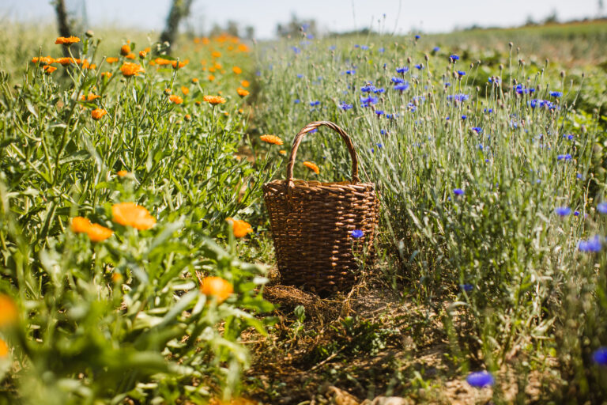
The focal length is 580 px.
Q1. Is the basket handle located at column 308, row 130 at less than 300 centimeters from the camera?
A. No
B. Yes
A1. B. Yes

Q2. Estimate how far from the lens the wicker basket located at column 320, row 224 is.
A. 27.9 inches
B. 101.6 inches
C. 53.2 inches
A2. C. 53.2 inches

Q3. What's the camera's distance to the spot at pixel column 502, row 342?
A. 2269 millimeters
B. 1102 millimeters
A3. B. 1102 millimeters

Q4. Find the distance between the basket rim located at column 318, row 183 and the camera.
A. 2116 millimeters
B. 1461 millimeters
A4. B. 1461 millimeters

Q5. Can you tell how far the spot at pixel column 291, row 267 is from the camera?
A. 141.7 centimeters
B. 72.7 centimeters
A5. A. 141.7 centimeters

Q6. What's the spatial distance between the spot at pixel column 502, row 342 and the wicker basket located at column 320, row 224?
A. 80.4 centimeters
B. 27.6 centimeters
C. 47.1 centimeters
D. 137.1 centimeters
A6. C. 47.1 centimeters

